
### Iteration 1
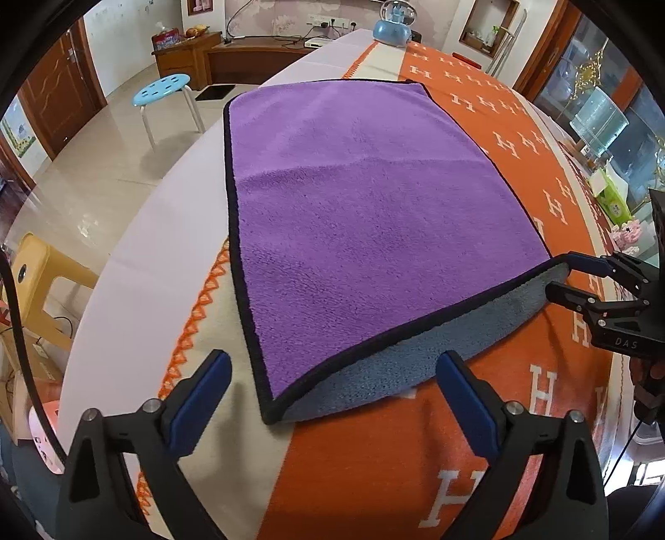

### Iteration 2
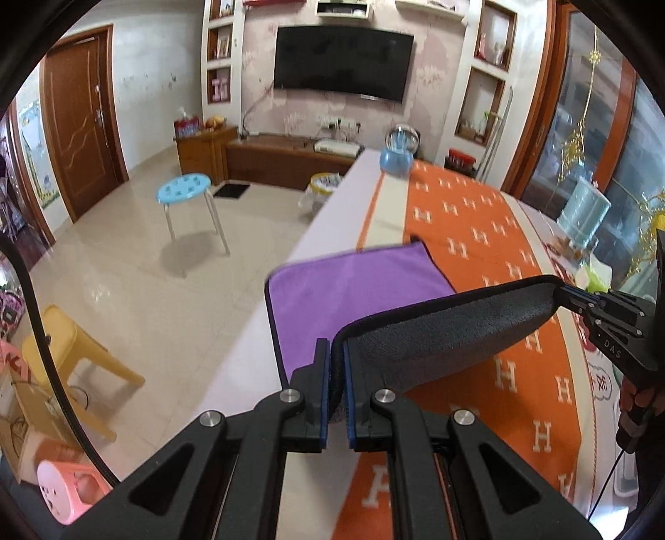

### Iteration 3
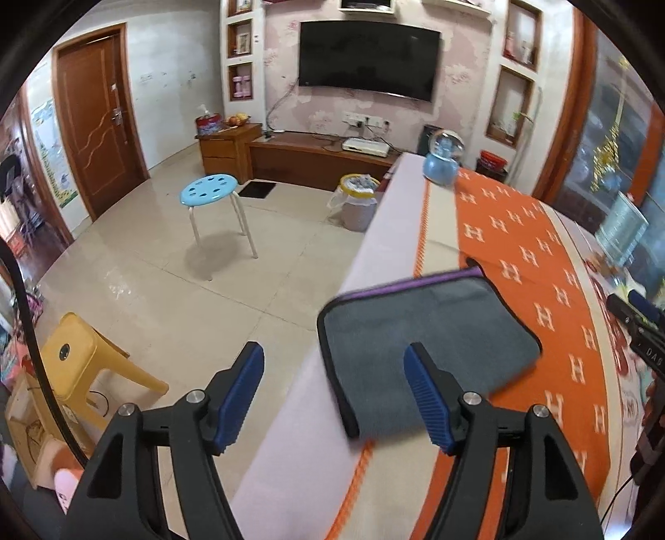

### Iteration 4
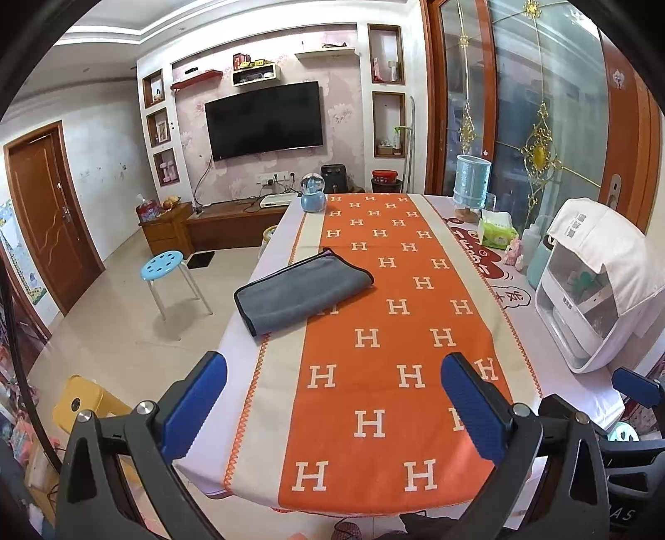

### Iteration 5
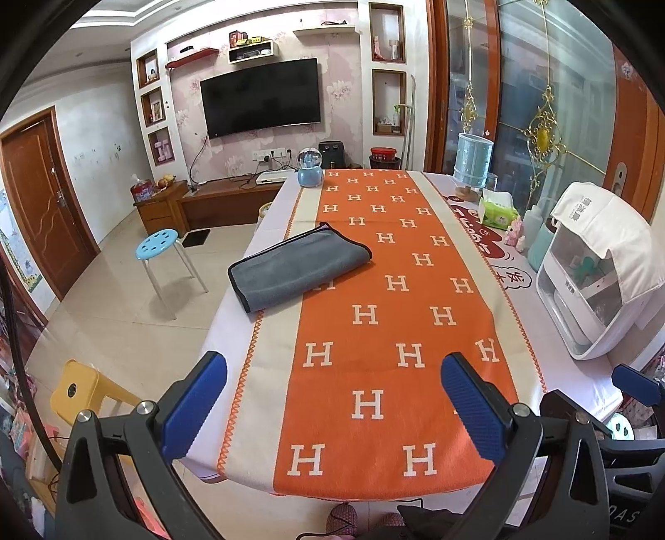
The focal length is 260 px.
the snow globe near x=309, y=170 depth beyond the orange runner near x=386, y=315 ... 45.6 centimetres.
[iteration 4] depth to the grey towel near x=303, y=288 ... 59.5 centimetres.
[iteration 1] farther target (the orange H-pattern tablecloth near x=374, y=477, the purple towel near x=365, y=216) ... The purple towel.
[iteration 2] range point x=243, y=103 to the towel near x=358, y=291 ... 248.3 centimetres.
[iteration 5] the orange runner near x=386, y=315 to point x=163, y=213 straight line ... 249.1 centimetres.
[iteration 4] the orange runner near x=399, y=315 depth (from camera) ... 51.8 centimetres.
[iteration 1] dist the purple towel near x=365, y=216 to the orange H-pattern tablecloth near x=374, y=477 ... 16.9 centimetres.
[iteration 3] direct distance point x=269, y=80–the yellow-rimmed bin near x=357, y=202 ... 152.9 centimetres.
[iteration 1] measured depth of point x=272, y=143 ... 19.5 centimetres.
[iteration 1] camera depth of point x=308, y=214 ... 16.9 centimetres.
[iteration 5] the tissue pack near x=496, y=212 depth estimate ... 66.8 centimetres.
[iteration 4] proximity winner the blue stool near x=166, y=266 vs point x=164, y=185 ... The blue stool near x=166, y=266.
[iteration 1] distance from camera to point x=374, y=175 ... 19.2 centimetres.
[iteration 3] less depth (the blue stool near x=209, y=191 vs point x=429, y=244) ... Point x=429, y=244.
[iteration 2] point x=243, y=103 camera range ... 191.8 centimetres.
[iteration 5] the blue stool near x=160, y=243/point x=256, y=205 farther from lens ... Point x=256, y=205.
